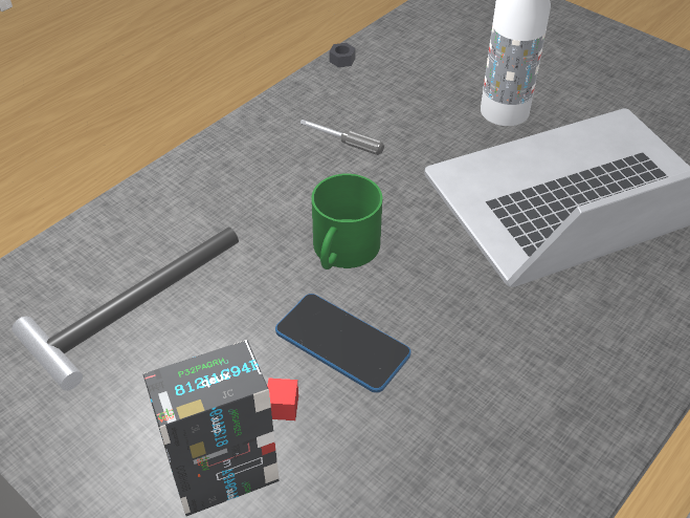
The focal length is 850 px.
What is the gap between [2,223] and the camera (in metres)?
2.364

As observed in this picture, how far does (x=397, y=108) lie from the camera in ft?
4.322

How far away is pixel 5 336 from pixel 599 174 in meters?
0.814

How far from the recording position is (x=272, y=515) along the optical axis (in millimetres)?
862

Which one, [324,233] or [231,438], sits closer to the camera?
[231,438]

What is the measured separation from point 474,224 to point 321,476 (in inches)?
16.21

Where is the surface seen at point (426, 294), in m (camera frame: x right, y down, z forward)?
(0.102, 0.044, 1.061)

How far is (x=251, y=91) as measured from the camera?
2.781 meters

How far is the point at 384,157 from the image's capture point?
1238mm

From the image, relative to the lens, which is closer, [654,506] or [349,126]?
[349,126]

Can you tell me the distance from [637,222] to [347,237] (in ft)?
1.142

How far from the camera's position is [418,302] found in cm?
105.2

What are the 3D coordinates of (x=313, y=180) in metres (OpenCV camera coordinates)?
(-0.045, -0.111, 1.204)

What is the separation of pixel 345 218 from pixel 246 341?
382 millimetres

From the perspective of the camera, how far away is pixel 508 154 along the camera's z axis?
1.225 m

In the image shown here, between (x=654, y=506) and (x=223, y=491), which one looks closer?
(x=223, y=491)

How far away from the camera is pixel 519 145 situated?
123.9cm
